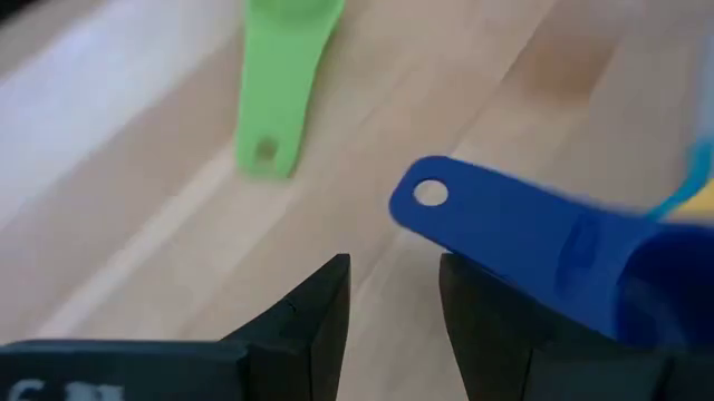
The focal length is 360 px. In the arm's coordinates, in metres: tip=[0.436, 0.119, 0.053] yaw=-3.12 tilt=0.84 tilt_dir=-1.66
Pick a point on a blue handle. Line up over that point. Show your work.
Blue handle: pixel (491, 228)
Where the gripper would land: (370, 303)
Error right in the image ~ 0.026 m
Error up in the image ~ 0.007 m
Image right, in the arm's axes = (cos(yaw), sin(yaw)) = (cos(-3.12), sin(-3.12)) = (-1.000, -0.022)
Image up, in the arm's axes = (-sin(yaw), cos(yaw)) = (0.022, -1.000)
Move = error right * image right + error up * image up = 0.026 * (-1.000, -0.022) + 0.007 * (0.022, -1.000) = (-0.026, -0.008) m
New position = tip + move = (0.436, 0.119) + (-0.026, -0.008) = (0.410, 0.111) m
Length of the move = sqrt((-0.026)**2 + (-0.008)**2) = 0.027 m
Lined up already (within 0.02 m)? 0.027 >= 0.02, so no
